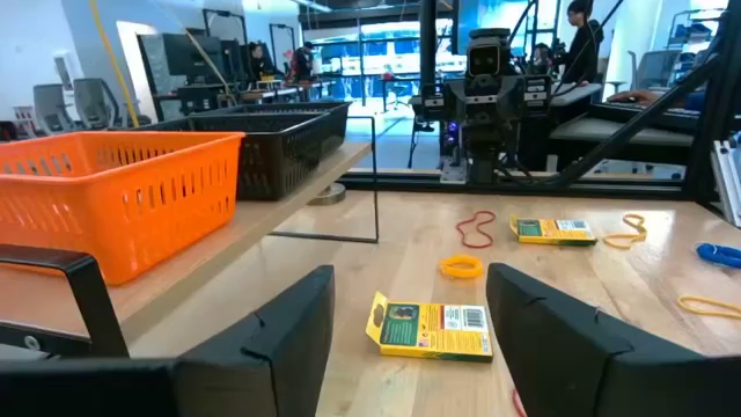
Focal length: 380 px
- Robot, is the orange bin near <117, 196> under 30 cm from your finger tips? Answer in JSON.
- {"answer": true}
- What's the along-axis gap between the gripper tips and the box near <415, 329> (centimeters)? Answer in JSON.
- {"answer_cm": 19.5}
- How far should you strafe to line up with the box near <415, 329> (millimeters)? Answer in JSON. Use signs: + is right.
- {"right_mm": 28}
